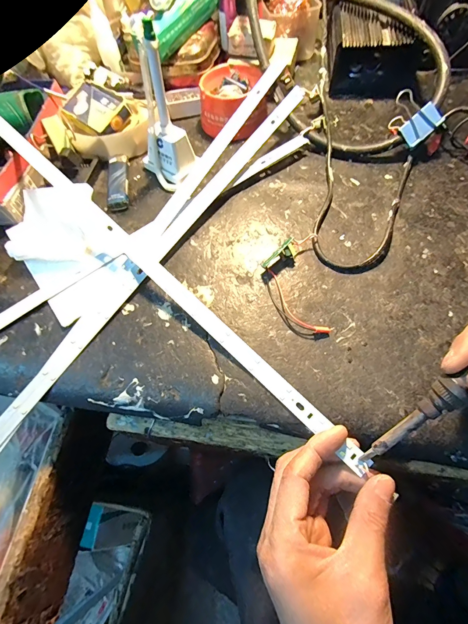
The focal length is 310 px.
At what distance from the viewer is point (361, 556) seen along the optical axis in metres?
0.189

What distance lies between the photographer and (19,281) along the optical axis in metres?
0.314

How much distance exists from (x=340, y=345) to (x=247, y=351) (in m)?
0.081

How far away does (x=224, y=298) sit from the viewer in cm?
29.0

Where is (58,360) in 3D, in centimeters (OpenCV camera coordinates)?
(-15.3, 4.2, 27.1)

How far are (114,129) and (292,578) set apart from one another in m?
0.445

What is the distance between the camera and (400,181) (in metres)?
0.341

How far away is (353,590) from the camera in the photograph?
17.9cm

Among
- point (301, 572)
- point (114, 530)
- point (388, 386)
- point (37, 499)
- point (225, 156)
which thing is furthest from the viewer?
point (114, 530)

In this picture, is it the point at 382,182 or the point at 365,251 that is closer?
the point at 365,251

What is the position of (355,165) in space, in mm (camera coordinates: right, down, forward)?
(141, -170, 360)

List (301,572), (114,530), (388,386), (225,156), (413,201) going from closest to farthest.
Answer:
(301,572) → (388,386) → (413,201) → (225,156) → (114,530)

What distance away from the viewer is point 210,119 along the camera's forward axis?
0.387 meters

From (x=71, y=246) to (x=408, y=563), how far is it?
0.903m

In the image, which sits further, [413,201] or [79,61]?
[79,61]

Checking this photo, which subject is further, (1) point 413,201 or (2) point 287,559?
(1) point 413,201

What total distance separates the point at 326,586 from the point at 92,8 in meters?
0.611

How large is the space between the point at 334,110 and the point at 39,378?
1.527 ft

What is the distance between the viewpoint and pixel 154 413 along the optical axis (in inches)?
10.28

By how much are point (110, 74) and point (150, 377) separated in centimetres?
41.4

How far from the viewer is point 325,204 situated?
1.072 feet

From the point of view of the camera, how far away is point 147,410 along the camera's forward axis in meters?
0.260

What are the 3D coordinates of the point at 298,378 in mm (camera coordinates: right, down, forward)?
(52, 55, 253)
